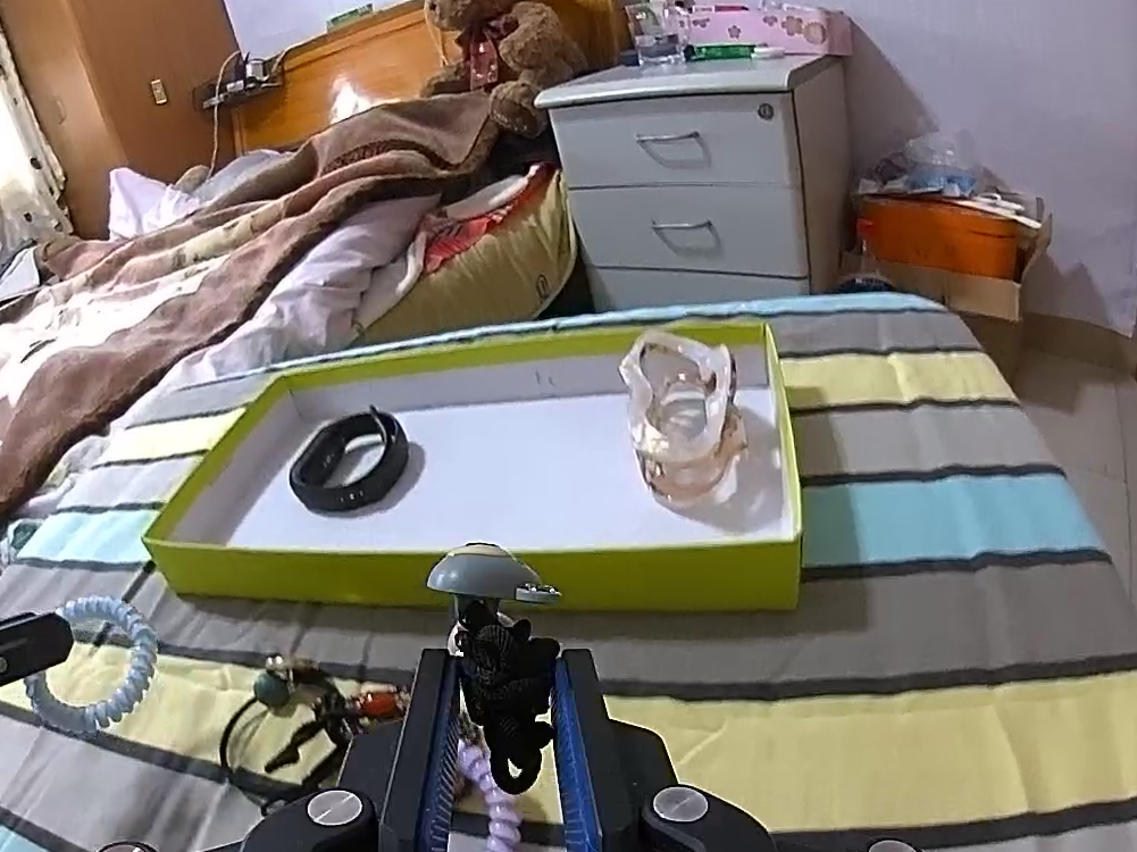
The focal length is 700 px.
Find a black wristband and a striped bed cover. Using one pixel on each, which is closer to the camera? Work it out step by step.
Black wristband: at (323, 454), depth ≈ 35.1 cm
Striped bed cover: at (960, 690), depth ≈ 17.7 cm
Compare the depths: 17.7 < 35.1
Closer to the camera: striped bed cover
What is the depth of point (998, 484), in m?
0.234
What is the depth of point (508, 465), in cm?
32.5
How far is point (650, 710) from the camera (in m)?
0.208
